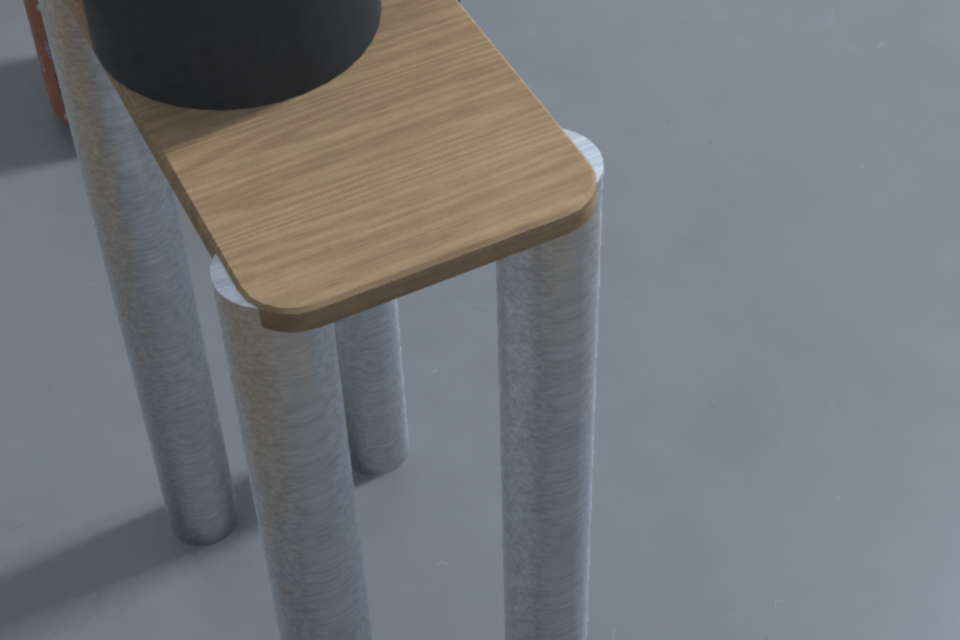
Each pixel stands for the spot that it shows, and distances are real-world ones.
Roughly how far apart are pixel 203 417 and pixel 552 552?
0.539 feet

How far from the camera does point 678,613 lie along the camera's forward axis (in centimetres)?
66.0

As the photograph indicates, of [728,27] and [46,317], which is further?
[728,27]

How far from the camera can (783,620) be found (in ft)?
2.156

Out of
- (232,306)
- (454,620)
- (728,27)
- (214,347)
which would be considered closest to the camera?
(232,306)

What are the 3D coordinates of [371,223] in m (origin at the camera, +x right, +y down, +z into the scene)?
(-0.025, -0.022, 0.419)

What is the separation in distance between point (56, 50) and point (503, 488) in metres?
0.178

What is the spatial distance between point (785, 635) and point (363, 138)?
0.982 ft

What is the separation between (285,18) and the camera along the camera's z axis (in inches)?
17.02

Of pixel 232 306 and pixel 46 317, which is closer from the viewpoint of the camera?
pixel 232 306

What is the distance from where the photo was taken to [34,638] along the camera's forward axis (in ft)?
2.164

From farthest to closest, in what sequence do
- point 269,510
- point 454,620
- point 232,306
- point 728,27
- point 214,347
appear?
point 728,27 > point 214,347 > point 454,620 > point 269,510 > point 232,306

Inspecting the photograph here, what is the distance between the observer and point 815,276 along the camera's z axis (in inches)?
30.45

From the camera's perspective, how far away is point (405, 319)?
0.762 meters

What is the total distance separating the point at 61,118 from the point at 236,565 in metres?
0.269

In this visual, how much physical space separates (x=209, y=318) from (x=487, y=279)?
119mm

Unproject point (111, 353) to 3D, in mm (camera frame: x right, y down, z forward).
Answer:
(-153, 14, 753)

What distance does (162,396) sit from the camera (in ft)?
2.038

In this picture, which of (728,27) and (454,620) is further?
(728,27)

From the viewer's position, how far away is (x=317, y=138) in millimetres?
440

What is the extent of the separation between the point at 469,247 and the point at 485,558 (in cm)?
28.6

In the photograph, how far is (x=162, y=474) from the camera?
0.659 meters

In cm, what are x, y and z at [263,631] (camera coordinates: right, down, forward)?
(-7.9, 11.3, 65.9)
